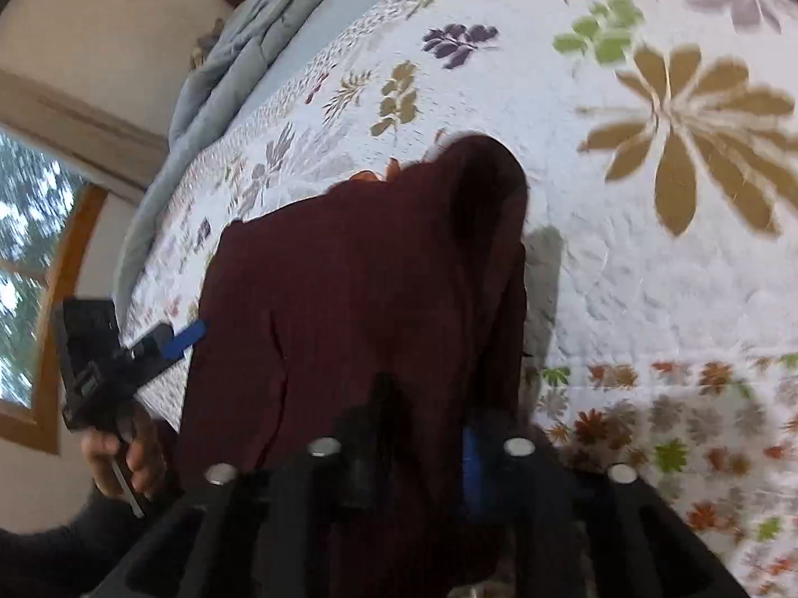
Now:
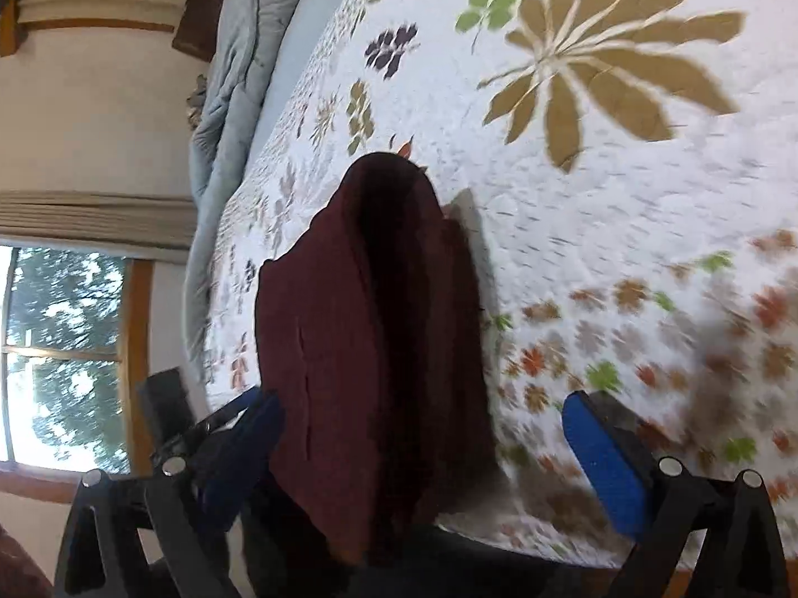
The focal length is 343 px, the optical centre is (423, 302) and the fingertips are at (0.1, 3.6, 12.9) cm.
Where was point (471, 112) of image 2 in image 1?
[561, 134]
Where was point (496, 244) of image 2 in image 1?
[570, 286]
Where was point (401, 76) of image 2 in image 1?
[468, 72]
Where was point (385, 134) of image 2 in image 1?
[431, 125]
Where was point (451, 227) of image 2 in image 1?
[521, 250]
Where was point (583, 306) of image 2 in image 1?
[666, 378]
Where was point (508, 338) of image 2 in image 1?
[562, 396]
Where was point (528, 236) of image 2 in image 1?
[615, 288]
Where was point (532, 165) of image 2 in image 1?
[635, 214]
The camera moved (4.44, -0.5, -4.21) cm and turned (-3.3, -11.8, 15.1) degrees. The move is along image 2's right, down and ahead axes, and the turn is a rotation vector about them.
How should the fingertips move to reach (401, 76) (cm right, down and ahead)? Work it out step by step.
Match in image 1: (468, 72)
Lens distortion: noticeable, but triangulation still works here
With the camera's turn undone = (468, 72) rotated by (3.3, 11.8, -15.1) degrees = (475, 21)
Disparity in x = 475 − 401 = 74 px
Pixels from centre = 475 − 423 = 52 px
Depth = (focal length × move right − pixels from centre × move ahead) ÷ disparity = (343 × 4.44 − 52 × (-4.21)) ÷ 74 = (1522.92 − (-218.92)) ÷ 74 = 1741.84 ÷ 74 = 23.5 cm
Right of the camera ≈ -1.8 cm
Down from the camera ≈ -18.4 cm
Offset = (right, down, depth) − fingertips = (-1.8, -18.4, 23.5) − (0.1, 3.6, 12.9) = (-1.9, -22.0, 10.6) cm
If I closed now, would that point be between the fingertips? no
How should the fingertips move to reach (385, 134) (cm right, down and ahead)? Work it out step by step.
Match in image 1: (431, 125)
Lens distortion: noticeable, but triangulation still works here
With the camera's turn undone = (431, 125) rotated by (3.3, 11.8, -15.1) degrees = (452, 92)
Disparity in x = 452 − 385 = 67 px
Pixels from centre = 452 − 423 = 29 px
Depth = (focal length × move right − pixels from centre × move ahead) ÷ disparity = (343 × 4.44 − 29 × (-4.21)) ÷ 67 = (1522.92 − (-122.09)) ÷ 67 = 1645.01 ÷ 67 = 24.6 cm
Right of the camera ≈ -3.0 cm
Down from the camera ≈ -13.2 cm
Offset = (right, down, depth) − fingertips = (-3.0, -13.2, 24.6) − (0.1, 3.6, 12.9) = (-3.1, -16.8, 11.7) cm
If I closed now, would that point be between the fingertips? no
